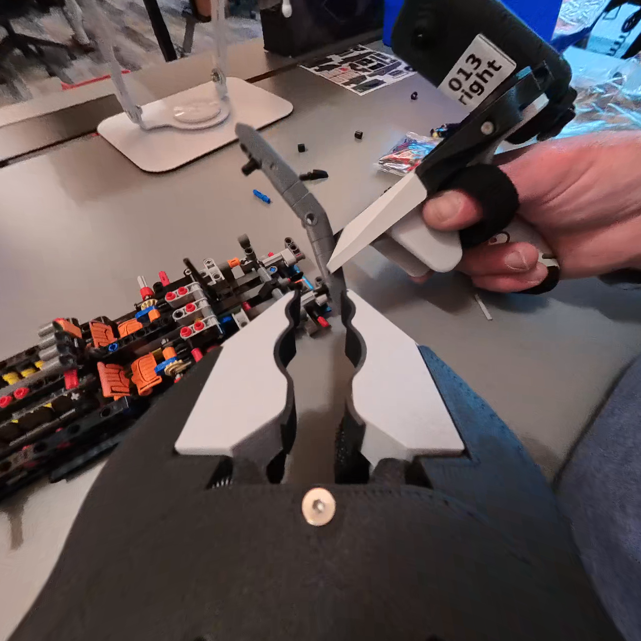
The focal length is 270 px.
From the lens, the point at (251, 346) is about 4 inches away.
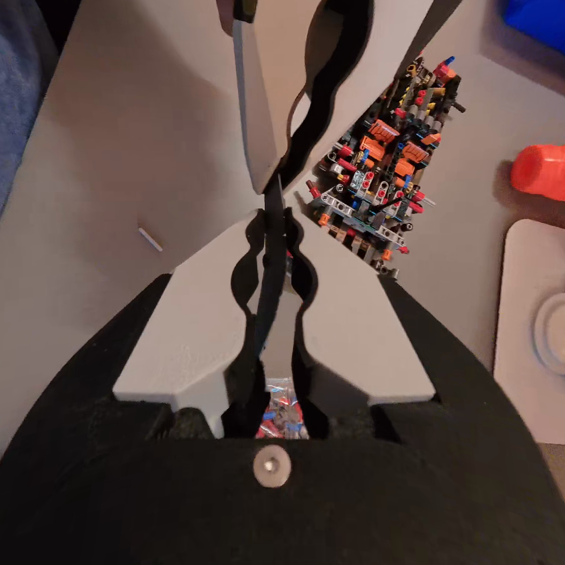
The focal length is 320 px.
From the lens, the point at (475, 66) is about 13 inches away.
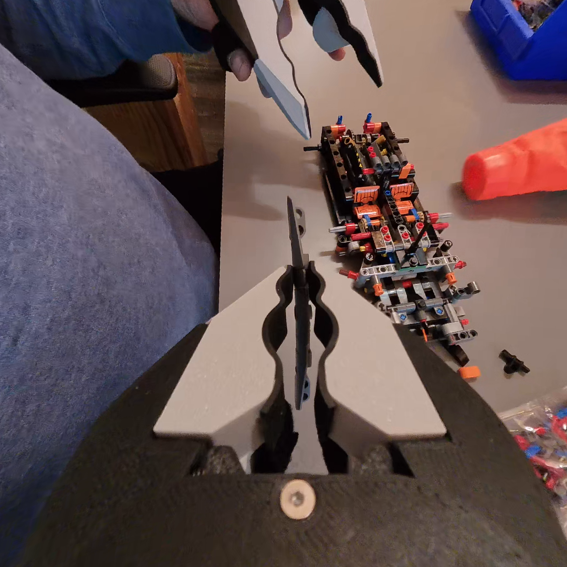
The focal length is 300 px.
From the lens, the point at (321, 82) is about 16 inches away.
